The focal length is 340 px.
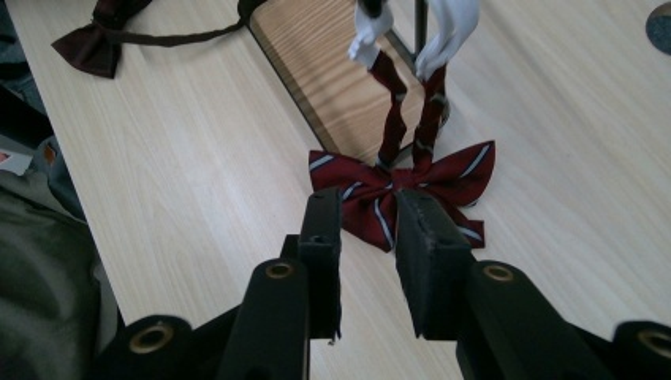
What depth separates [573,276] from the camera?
0.824 ft

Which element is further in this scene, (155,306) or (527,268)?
(155,306)

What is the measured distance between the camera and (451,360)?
0.835 ft

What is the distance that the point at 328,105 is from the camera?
0.293 meters

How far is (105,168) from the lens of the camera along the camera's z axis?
1.071ft

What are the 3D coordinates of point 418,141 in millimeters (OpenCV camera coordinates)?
(53, -31, 217)

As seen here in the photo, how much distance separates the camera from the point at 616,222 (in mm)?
253

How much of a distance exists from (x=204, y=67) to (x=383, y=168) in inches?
8.16

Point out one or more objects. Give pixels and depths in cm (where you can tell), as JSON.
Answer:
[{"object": "striped bow tie", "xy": [461, 176]}, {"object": "rack", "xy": [317, 48], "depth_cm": 30.3}]

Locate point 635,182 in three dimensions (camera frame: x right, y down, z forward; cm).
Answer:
(22.6, -0.6, 25.5)

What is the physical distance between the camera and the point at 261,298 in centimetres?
6.4

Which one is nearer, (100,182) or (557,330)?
(557,330)

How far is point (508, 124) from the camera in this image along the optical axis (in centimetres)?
27.6

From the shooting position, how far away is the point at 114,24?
1.082 ft

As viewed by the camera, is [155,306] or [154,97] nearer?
[155,306]

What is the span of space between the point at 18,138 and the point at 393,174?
57.7cm

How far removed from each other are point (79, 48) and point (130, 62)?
4.5cm

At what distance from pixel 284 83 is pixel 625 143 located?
27.7 cm
